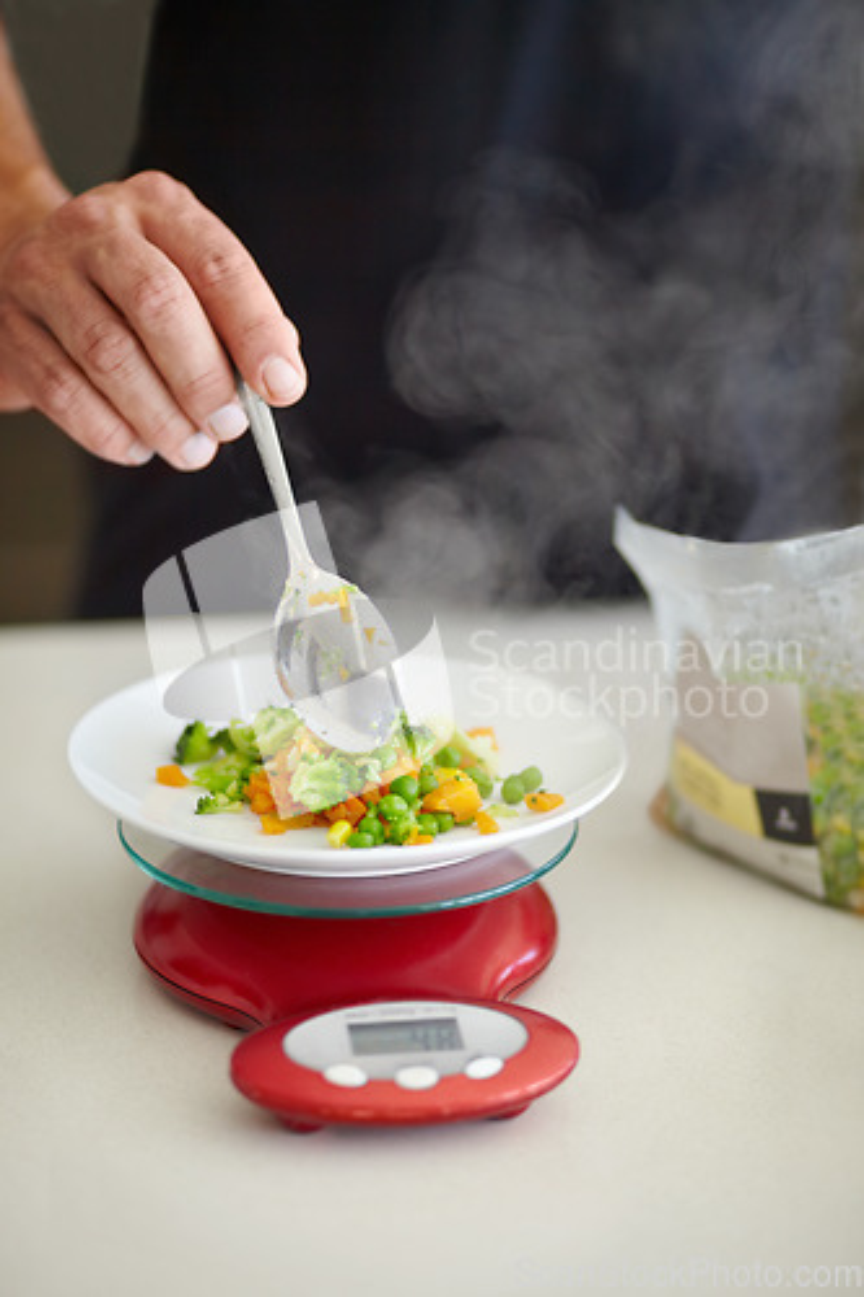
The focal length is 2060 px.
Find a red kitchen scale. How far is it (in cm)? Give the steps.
Pixel: (364, 979)
Endpoints: (136, 937), (577, 1041)
Apparent size = √((577 − 136)² + (1041 − 937)²) = 453 px
Physical size ≈ 17.6 cm
Distance from the camera = focal length × physical size / apparent size = 2060 × 17.6 / 453 = 80.0 cm
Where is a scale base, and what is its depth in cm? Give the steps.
Pixel: (338, 955)
Endpoints: (141, 955), (551, 950)
Apparent size = √((551 − 141)² + (955 − 950)²) = 410 px
Physical size ≈ 16.3 cm
Distance from the camera = focal length × physical size / apparent size = 2060 × 16.3 / 410 = 81.9 cm
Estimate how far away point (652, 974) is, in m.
0.87
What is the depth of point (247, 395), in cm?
87.4
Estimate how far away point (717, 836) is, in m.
0.96
